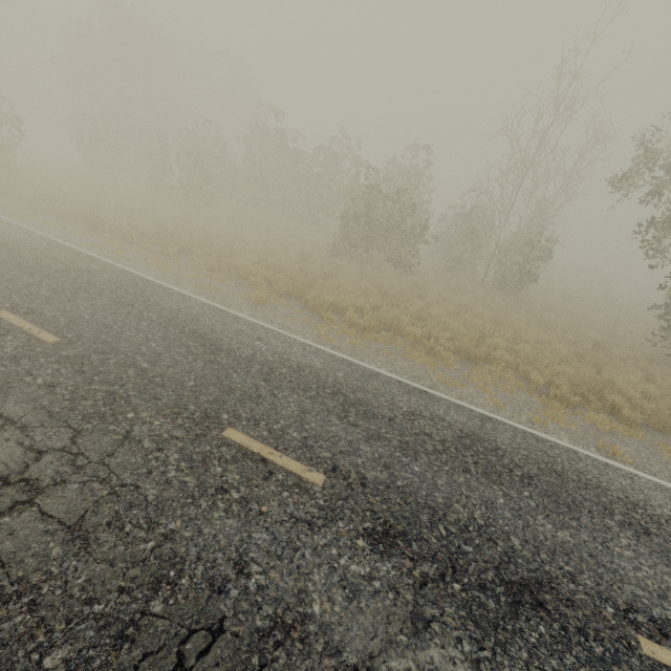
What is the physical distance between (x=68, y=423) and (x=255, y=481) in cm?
244

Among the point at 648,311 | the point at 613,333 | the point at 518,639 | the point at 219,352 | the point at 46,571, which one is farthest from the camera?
the point at 648,311

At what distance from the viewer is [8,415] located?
404 cm

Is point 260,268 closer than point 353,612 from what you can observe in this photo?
No

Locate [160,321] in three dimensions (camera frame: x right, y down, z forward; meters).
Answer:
(-3.67, -0.30, 7.05)

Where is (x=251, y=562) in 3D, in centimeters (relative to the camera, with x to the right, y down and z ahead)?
(-80, 214, 317)

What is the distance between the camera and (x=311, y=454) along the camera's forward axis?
15.0 ft

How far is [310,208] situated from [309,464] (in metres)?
24.7

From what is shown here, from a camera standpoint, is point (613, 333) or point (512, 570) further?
point (613, 333)

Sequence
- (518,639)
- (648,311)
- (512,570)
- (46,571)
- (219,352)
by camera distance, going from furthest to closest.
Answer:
(648,311) > (219,352) > (512,570) > (518,639) > (46,571)

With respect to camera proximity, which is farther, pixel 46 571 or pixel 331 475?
pixel 331 475

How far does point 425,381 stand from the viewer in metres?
7.86

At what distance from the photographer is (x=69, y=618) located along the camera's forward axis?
256 cm

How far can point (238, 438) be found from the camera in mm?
4516

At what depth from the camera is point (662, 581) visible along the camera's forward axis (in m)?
4.01

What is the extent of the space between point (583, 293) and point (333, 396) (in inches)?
1203

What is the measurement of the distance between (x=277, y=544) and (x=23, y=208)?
56.0ft

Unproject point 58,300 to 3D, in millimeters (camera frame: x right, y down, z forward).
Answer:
(-5637, -714, 6820)

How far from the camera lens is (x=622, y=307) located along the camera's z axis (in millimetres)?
25375

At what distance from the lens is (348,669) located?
104 inches

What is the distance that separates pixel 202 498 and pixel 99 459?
1288mm

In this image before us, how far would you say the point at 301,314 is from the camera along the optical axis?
9.94 meters
